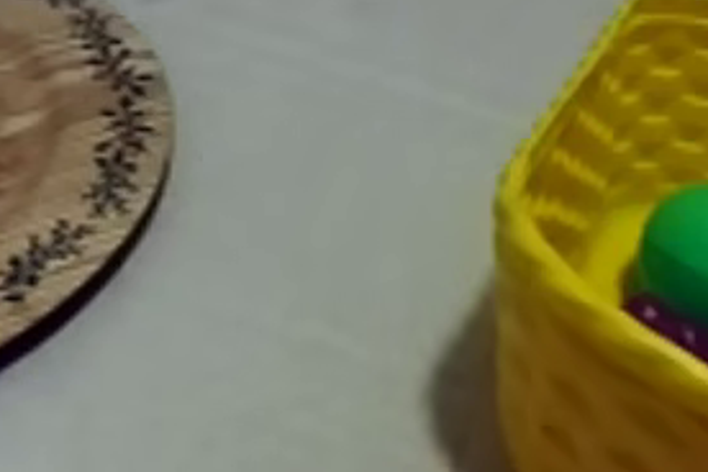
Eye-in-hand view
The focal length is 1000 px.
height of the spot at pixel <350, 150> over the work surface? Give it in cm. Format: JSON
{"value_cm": 0.0}
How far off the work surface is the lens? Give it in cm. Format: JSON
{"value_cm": 26.7}
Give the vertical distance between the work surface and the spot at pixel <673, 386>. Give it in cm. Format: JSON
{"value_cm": 9.4}
